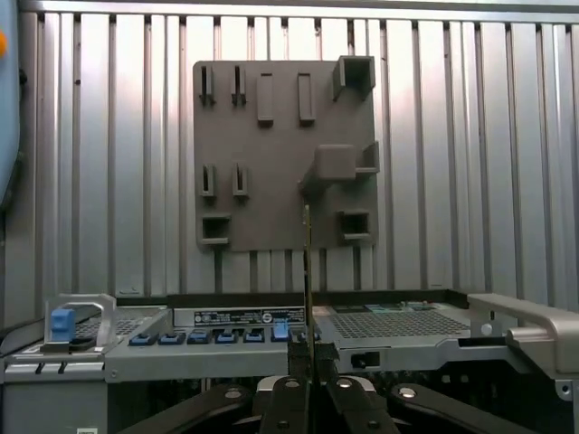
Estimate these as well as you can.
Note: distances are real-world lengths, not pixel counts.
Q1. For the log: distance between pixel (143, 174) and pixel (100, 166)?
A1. Roughly 4.8 centimeters in a straight line.

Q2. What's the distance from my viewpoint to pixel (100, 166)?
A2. 40.2 centimeters.

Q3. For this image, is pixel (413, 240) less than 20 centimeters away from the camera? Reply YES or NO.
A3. NO

